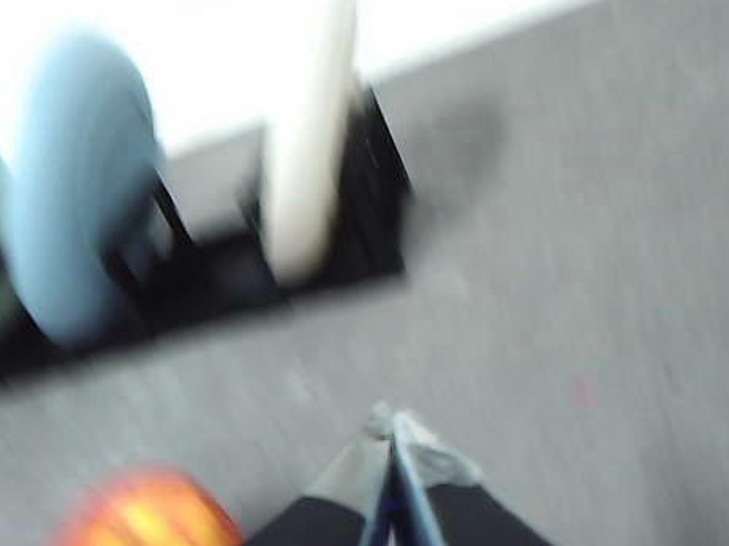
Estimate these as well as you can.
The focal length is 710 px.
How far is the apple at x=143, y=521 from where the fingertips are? Close to 6.7 inches.
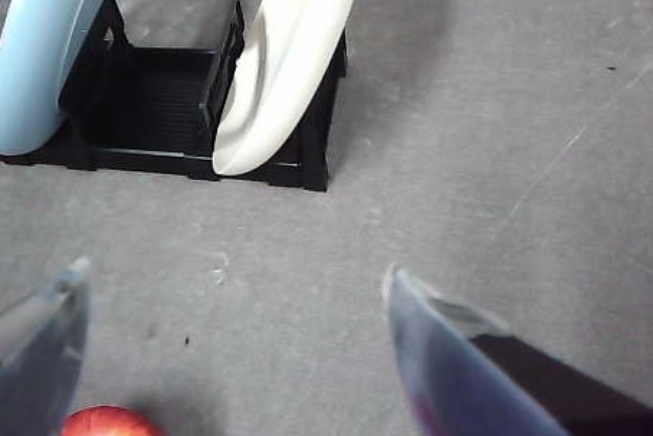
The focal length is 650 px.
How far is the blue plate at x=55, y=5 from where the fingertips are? Close to 10.9 inches.
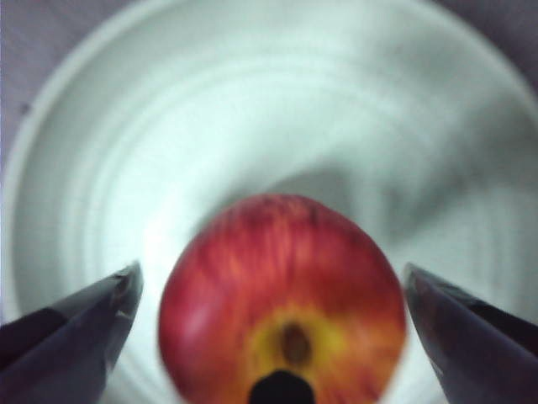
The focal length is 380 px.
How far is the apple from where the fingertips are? Close to 2.0 inches.
